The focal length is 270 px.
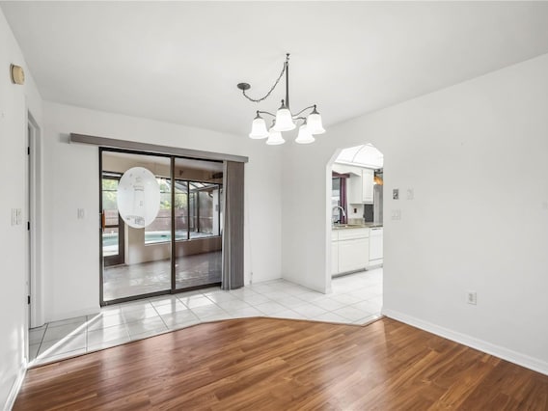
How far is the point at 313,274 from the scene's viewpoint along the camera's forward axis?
14.3ft

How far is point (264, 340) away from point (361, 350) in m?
0.91

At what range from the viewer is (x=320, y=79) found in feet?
8.49

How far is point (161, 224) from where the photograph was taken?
12.9 ft

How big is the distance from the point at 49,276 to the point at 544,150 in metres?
4.95

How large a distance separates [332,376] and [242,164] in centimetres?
322

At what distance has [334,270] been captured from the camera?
483 cm

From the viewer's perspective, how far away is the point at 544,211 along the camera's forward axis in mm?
2213

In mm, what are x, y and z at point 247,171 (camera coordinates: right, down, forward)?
(-454, -582, 4596)

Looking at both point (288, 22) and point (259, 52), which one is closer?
point (288, 22)

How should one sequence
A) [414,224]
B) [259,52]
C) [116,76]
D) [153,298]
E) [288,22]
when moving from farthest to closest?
[153,298] > [414,224] > [116,76] > [259,52] > [288,22]

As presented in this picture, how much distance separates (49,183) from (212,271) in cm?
253

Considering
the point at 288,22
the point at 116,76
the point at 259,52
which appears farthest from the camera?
the point at 116,76

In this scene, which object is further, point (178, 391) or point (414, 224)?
point (414, 224)

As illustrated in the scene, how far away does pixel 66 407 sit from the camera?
1752mm

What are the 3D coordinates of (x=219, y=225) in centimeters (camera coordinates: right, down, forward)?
(-92, 33, 453)

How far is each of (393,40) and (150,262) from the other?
12.8ft

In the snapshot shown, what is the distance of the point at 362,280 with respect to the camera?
4837 mm

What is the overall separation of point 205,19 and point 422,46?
5.28 feet

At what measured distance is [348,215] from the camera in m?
6.47

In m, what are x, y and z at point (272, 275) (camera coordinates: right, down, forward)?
(-0.03, 1.26, 4.89)

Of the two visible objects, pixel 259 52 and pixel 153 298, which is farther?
pixel 153 298

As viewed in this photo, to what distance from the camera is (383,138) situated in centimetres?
336
